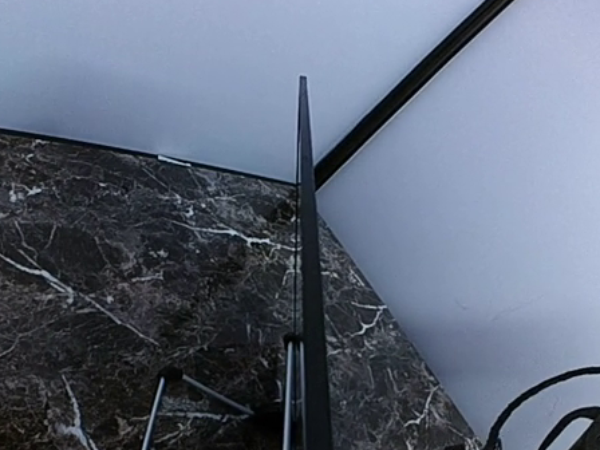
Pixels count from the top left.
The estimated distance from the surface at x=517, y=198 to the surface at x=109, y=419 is 74.4 centimetres.
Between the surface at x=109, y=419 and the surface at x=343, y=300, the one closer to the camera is the surface at x=109, y=419.
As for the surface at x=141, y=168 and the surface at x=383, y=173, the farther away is the surface at x=383, y=173.
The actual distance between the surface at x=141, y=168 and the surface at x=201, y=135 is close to 15.1 centimetres.
